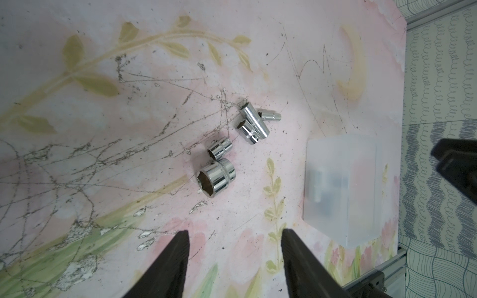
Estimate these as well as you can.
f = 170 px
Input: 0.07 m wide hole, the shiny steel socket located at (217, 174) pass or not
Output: Yes.
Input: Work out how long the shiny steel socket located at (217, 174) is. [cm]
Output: 4.1 cm.
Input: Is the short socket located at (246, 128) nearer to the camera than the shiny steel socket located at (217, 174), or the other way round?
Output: The shiny steel socket.
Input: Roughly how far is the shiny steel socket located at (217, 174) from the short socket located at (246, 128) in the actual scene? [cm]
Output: 6.6 cm.
